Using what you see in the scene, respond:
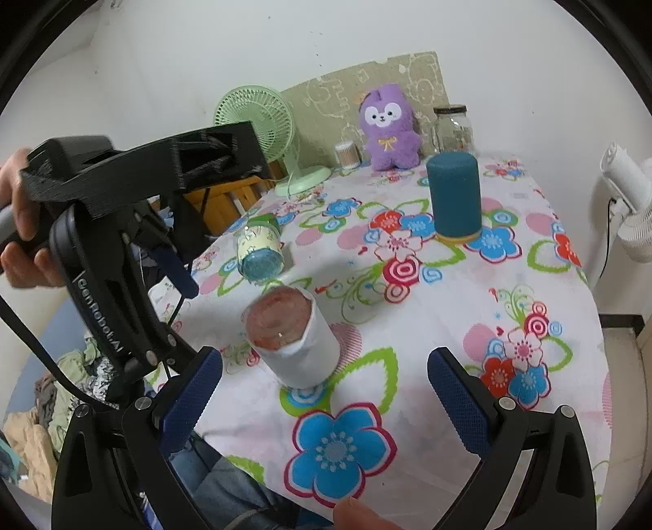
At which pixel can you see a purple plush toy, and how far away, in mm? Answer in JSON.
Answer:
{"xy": [389, 130], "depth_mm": 486}

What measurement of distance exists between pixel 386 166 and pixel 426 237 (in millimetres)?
314

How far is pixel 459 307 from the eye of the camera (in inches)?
8.62

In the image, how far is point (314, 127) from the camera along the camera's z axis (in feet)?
2.117

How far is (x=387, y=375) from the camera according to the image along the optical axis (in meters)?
0.197

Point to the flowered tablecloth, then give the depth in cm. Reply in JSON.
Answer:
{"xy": [468, 326], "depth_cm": 19.9}

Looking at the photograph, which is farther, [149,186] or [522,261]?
[522,261]

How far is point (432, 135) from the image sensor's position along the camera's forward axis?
1.681 feet

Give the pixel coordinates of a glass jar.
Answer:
[452,128]

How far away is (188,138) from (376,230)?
32.0 centimetres

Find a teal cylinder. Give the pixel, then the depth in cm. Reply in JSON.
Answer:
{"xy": [454, 199], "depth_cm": 24.8}

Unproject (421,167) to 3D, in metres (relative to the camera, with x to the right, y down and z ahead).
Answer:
(0.226, -0.258, 0.509)

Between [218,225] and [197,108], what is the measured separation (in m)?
0.558

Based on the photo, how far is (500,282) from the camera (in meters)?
0.217

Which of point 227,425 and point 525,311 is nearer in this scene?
point 525,311

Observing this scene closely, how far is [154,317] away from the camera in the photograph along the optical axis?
10.6 cm

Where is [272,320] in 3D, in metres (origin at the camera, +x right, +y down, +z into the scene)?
(-0.040, 0.032, 0.192)

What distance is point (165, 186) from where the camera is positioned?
7.5 cm

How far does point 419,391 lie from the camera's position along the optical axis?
175mm

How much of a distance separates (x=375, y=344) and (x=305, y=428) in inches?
3.90

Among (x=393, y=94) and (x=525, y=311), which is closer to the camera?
(x=525, y=311)

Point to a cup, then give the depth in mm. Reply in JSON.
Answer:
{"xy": [261, 248], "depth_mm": 328}

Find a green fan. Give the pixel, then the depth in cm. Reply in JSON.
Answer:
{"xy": [261, 118], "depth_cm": 47.6}
